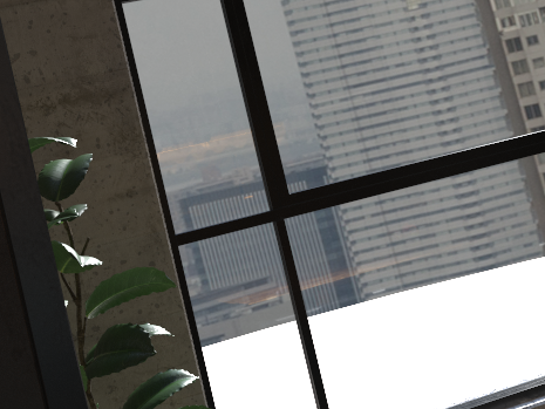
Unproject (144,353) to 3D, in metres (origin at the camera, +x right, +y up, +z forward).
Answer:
(-0.20, -0.24, 1.67)

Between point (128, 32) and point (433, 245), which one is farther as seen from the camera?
point (433, 245)

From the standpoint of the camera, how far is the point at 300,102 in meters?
2.73

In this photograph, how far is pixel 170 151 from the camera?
102 inches

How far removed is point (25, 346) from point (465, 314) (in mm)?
2488

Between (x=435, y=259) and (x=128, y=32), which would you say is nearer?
(x=128, y=32)

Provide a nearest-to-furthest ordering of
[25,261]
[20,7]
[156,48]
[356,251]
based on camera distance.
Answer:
[25,261]
[20,7]
[156,48]
[356,251]

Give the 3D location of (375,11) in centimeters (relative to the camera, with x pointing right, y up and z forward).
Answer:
(28, 52, 282)

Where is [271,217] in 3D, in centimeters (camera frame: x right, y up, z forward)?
(0, -3, 268)

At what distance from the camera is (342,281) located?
2755 mm

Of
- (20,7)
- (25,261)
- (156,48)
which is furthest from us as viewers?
(156,48)

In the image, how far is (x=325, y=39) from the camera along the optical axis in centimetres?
276

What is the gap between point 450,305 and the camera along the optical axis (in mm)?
2868

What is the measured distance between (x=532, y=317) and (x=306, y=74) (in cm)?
92

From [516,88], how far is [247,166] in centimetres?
83

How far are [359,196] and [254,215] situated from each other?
295mm

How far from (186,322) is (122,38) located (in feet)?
2.32

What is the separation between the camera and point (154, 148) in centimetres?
255

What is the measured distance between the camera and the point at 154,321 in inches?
98.0

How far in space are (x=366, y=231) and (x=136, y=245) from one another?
0.65 metres

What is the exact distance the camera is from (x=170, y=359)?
250 cm

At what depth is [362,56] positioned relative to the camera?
2800mm

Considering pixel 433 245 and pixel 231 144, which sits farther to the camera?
pixel 433 245
